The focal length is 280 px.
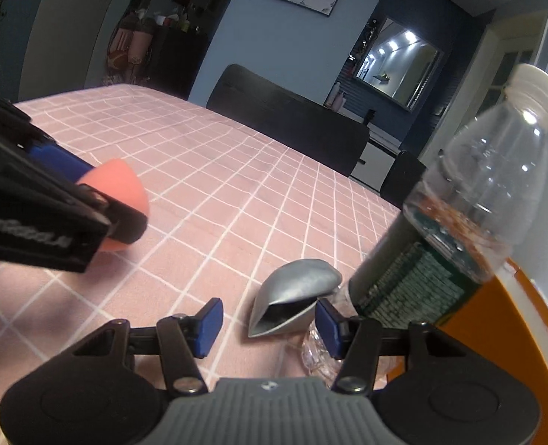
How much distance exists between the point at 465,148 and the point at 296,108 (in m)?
0.590

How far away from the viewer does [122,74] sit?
216.8 cm

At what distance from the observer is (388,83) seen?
2.022 m

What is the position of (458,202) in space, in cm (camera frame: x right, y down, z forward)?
(7.6, -1.0, 9.7)

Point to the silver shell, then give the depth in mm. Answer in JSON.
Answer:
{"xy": [294, 296], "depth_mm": 161}

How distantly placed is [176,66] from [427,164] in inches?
110.71

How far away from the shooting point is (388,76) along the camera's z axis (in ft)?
6.536

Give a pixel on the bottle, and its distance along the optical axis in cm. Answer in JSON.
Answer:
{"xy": [461, 229], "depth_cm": 9.6}

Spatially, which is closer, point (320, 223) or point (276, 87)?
point (320, 223)

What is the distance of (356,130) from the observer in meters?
0.641

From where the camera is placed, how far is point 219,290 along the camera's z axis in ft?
0.615

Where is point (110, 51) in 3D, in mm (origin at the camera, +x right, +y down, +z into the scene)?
(-1582, -1708, 2005)

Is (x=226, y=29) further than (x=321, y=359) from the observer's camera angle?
Yes

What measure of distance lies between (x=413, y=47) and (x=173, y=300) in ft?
8.496

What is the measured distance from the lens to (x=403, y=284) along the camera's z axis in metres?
0.113

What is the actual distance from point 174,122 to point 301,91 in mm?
1491

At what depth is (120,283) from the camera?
0.504ft

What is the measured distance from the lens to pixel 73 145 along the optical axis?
25.3cm

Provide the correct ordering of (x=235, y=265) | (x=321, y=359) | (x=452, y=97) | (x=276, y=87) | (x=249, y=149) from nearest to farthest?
(x=321, y=359)
(x=235, y=265)
(x=249, y=149)
(x=276, y=87)
(x=452, y=97)
